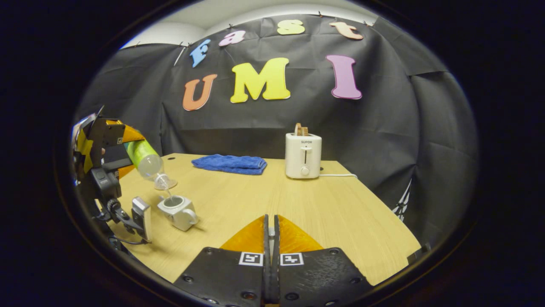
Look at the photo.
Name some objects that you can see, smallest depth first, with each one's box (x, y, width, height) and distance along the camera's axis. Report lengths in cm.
white mug: [158, 195, 40, 36]; 17.5 cm
white toaster: [285, 133, 37, 46]; 45.3 cm
pink letter: [326, 55, 36, 44]; 50.7 cm
blue towel: [192, 154, 75, 21]; 55.3 cm
yellow letter: [230, 58, 60, 45]; 61.1 cm
orange letter: [183, 74, 34, 37]; 77.3 cm

